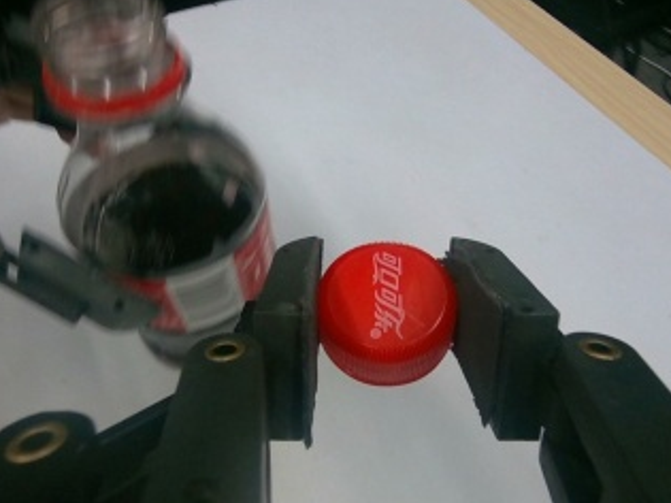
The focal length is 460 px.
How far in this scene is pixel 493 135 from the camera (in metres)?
0.377

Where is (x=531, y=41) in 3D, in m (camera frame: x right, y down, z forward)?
(0.203, -0.218, 0.472)

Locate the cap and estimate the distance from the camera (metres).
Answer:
(386, 312), 0.092 metres

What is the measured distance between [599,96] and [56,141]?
476 millimetres

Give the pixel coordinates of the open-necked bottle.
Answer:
(156, 195)

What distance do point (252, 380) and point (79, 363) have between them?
0.248 m

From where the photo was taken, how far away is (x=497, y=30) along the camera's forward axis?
0.455 meters

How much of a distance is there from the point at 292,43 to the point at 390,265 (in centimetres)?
39.1

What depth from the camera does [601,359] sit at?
0.222 feet

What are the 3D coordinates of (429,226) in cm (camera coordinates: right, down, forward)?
(6.6, -1.7, 32.5)

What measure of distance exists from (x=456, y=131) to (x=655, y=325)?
199 millimetres

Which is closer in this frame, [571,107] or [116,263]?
[116,263]

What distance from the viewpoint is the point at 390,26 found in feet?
1.483

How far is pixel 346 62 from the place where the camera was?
41.9 centimetres

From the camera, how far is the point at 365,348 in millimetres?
88

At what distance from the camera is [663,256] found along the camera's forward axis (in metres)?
0.317

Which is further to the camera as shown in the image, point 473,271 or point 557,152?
point 557,152

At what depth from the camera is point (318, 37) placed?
438mm
